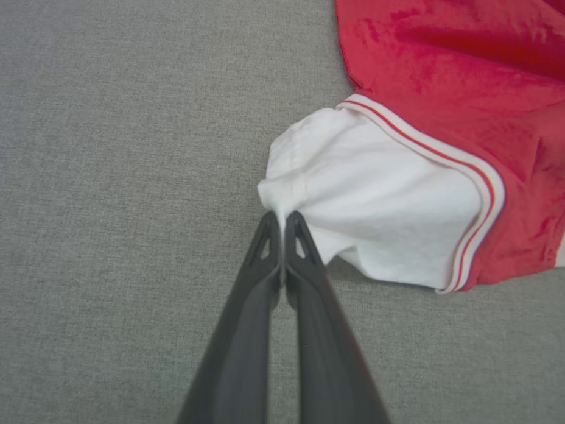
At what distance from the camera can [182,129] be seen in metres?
0.18

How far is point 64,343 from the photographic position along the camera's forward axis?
0.15 meters

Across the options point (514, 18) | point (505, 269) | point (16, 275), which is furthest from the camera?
point (514, 18)

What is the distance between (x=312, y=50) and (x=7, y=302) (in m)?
0.25

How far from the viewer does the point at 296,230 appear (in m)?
0.10

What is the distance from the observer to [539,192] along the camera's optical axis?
0.17 metres

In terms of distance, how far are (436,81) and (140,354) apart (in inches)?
10.32

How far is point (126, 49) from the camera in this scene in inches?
8.03

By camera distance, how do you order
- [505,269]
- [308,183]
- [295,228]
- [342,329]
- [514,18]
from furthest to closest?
[514,18] → [505,269] → [308,183] → [295,228] → [342,329]

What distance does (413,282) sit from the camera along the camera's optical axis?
0.16m

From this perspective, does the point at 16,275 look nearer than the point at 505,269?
Yes

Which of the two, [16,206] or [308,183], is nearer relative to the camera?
[308,183]

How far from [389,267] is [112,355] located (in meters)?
0.15

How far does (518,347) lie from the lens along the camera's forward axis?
6.60 inches

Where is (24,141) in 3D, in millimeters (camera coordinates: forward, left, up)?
(174, 161, 44)

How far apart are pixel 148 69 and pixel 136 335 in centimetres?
17.2

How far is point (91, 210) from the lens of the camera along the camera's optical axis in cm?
16.4

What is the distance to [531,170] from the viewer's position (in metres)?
0.15

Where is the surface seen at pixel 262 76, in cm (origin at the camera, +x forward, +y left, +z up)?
(20.4, 1.4, 9.5)

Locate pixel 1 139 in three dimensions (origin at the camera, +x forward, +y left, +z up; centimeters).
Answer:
(17.3, 17.7, 4.6)

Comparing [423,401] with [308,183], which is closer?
[308,183]

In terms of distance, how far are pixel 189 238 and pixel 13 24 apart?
0.755ft

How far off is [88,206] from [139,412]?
0.11 meters
